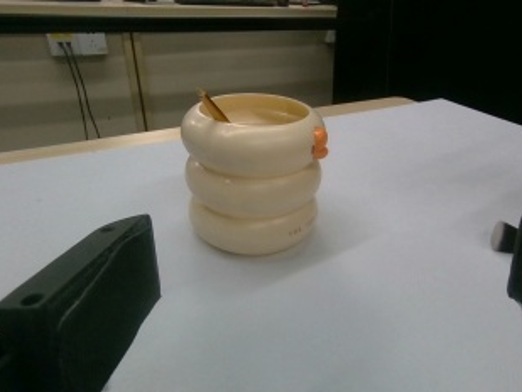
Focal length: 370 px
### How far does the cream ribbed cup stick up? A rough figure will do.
0.10 meters

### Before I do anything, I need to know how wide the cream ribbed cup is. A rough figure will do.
0.09 meters

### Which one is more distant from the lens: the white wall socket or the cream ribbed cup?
The white wall socket

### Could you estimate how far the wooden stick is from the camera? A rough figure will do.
0.22 meters

